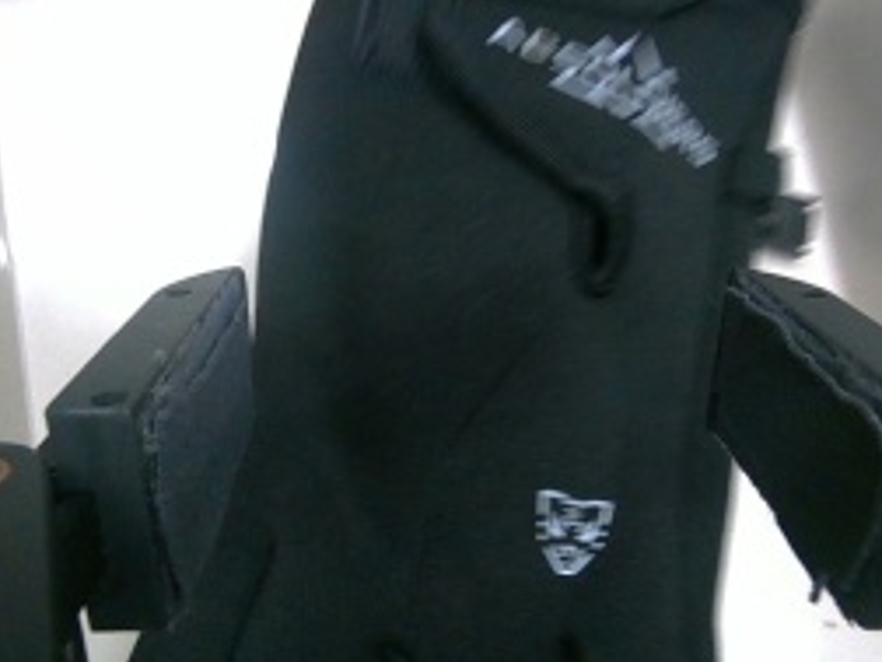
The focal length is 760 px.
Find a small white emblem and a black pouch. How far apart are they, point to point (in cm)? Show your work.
Small white emblem: pixel (586, 523), depth: about 14.9 cm
Black pouch: pixel (533, 253), depth: about 16.1 cm
Gap across the image: about 5.5 cm
Depth gap = 16.1 - 14.9 = 1.2 cm
Total distance = sqrt(gap across the image^2 + depth gap^2) = sqrt(5.5^2 + 1.2^2) = 5.6 cm
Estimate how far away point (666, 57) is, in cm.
17.3
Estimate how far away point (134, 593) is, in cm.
7.5
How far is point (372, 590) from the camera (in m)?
0.14
